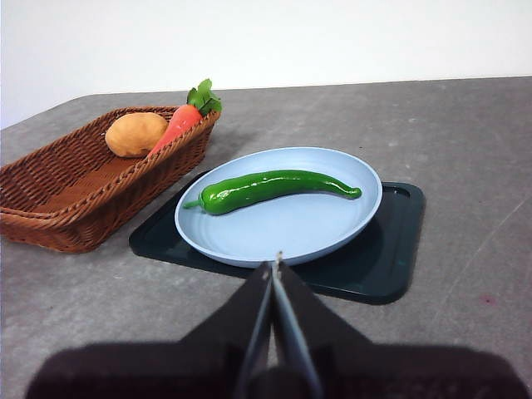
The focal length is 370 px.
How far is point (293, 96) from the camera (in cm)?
72.8
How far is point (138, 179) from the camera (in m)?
0.389
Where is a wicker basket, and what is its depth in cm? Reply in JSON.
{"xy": [67, 194], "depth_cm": 47.8}
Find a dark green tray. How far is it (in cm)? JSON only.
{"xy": [370, 270], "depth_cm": 29.5}
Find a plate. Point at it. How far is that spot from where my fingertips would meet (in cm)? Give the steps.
Where the fingertips would meet: at (275, 288), depth: about 12.3 cm
Plate: at (305, 226), depth: about 35.1 cm
Ahead = object depth - fingertip depth = 35.1 - 12.3 = 22.8 cm
Right of the fingertips: about 3.0 cm
Down from the fingertips: about -0.3 cm
Total distance = sqrt(ahead^2 + right^2 + down^2) = sqrt(22.8^2 + 3.0^2 + (-0.3)^2) = 23.0 cm
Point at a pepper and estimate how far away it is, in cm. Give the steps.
Pixel: (222, 197)
Edges: (198, 198), (341, 181)
Span in the image = sqrt((341 - 198)^2 + (198 - 181)^2) = 144 px
True span: about 14.7 cm
Depth = focal length * true span / span in the image = 370 * 14.7 / 144 = 37.8 cm
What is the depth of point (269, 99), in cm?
73.5
